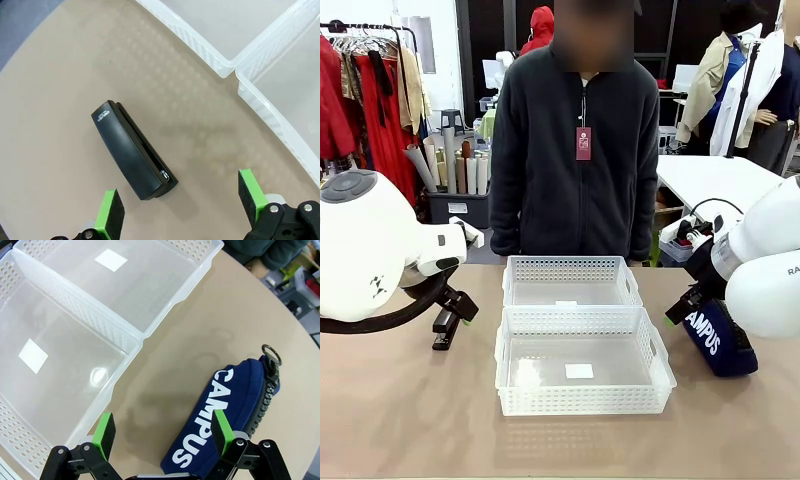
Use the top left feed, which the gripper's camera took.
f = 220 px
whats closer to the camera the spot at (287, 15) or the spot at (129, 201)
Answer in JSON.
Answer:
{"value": "spot at (287, 15)"}
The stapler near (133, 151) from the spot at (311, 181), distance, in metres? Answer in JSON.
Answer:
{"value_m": 0.209}
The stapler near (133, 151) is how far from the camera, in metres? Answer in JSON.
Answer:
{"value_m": 0.206}
